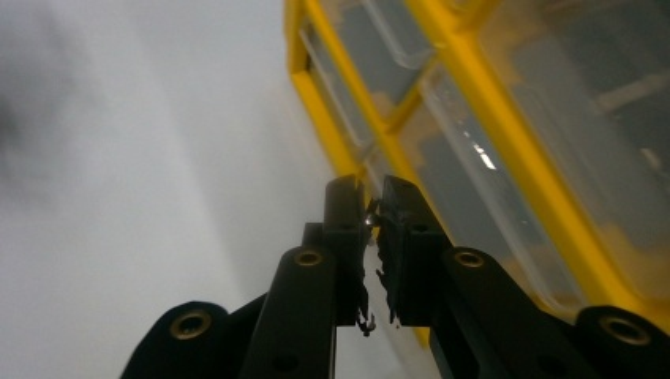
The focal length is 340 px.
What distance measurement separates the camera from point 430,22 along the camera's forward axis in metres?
0.14

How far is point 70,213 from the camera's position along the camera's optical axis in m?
0.30

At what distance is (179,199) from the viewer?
0.31 meters

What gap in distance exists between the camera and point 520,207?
0.14 m

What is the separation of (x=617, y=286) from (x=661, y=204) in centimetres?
3.2

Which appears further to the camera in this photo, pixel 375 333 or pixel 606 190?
pixel 375 333

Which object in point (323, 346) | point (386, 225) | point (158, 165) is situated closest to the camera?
point (323, 346)

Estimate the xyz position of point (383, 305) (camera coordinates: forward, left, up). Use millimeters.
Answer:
(313, -45, -105)

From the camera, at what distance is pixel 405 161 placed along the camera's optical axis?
0.735ft

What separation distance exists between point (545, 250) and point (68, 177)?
366 mm

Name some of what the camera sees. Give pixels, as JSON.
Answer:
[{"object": "clear fronts", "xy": [506, 196]}]

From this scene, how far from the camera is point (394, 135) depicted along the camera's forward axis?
22.3 centimetres

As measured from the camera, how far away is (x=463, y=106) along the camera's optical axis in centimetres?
14.7

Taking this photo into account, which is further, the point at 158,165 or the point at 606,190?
the point at 158,165

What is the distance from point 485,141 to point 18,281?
1.188 feet

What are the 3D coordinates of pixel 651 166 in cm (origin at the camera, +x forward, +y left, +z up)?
(10.3, -9.6, 0.7)

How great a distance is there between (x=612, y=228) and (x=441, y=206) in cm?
9.7

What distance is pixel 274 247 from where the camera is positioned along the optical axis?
0.31 metres
